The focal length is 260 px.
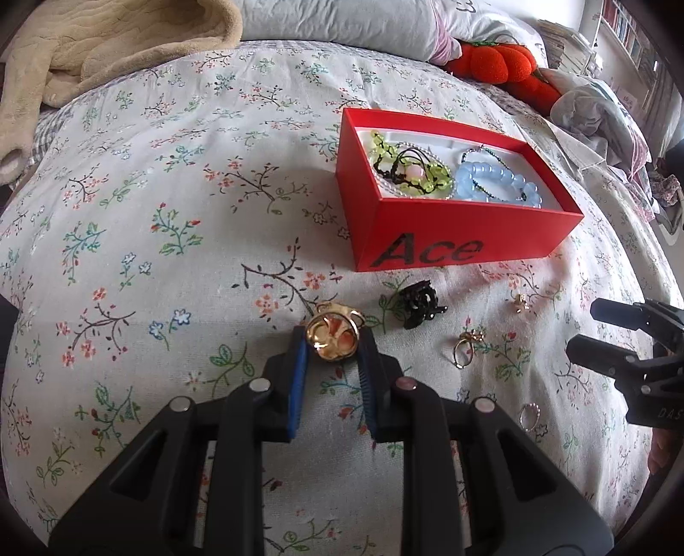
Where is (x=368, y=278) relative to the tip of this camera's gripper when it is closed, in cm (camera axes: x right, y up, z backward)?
(2.1, 2.9, -1.4)

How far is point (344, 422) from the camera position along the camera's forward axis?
9.9 cm

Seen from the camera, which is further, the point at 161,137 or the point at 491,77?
the point at 491,77

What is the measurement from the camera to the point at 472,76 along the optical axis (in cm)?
54.5

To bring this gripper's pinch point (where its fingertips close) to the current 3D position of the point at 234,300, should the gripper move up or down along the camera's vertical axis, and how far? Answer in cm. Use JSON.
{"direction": "up", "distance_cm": 2.0}

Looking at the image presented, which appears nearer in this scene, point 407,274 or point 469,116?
point 407,274

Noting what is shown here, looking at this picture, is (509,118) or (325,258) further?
(509,118)

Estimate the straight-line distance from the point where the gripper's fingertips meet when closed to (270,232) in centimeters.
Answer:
6.8

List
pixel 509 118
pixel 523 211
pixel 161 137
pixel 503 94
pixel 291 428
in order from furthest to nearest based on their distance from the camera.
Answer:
pixel 503 94 > pixel 509 118 > pixel 161 137 > pixel 523 211 > pixel 291 428

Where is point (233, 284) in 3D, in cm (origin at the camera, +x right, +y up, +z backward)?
(-4.9, -0.8, -12.7)

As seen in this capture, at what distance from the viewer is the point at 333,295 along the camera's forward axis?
13.4 cm

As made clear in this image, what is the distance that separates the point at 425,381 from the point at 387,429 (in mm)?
61

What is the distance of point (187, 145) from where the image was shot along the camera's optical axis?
0.191 metres

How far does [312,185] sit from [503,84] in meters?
0.850

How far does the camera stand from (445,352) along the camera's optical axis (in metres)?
0.123

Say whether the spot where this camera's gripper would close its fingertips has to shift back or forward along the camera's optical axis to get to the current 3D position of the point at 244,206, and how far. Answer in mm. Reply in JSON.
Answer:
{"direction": "forward", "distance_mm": 27}

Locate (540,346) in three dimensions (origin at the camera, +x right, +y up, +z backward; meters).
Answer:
(0.134, -0.049, -0.123)

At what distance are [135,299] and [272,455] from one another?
10.3 centimetres

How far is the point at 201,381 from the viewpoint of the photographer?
0.099 m

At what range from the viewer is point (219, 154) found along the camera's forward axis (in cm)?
18.6

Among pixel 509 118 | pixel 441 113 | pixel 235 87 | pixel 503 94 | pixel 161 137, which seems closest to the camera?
pixel 161 137

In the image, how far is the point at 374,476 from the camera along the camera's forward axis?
0.085 metres

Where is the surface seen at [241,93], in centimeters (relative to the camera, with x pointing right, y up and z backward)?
(-11.8, 23.3, -27.9)

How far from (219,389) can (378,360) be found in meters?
0.069

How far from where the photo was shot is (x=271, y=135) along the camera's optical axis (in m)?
0.213

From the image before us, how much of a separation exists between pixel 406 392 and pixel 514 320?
4.44 inches

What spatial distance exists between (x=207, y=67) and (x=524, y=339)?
46.1 centimetres
